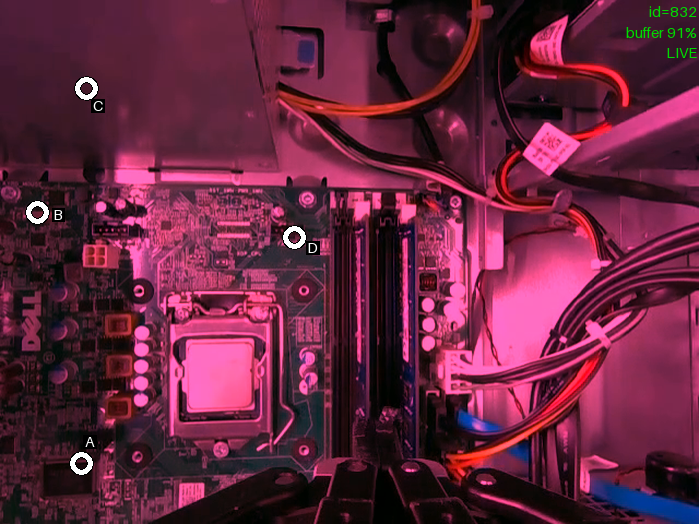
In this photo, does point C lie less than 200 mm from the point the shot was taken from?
yes

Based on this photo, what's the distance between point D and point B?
Point B lies at a distance from point D of about 114 mm.

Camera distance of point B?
The distance between the camera and point B comes out to 190 mm.

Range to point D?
From the viewpoint of this photo, point D is 199 mm away.

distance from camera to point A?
Along the camera's viewing axis, point A is 191 mm out.

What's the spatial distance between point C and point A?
The distance from point C to point A is 162 mm.

